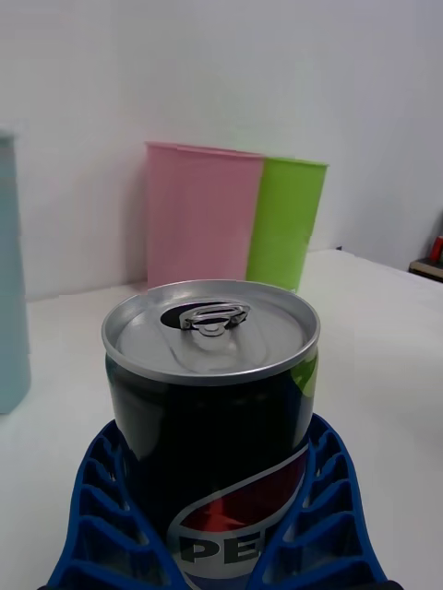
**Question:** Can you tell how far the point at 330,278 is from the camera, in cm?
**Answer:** Approximately 75.2 cm.

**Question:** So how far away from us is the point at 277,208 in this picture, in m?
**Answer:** Close to 0.556 m.

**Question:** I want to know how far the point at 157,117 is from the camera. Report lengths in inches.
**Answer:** About 20.6 in.

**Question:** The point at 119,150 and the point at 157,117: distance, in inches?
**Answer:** Approximately 3.0 in.

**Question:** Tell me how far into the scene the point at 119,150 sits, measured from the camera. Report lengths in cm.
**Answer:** Approximately 50.6 cm.

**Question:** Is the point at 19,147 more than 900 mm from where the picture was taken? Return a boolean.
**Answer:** False

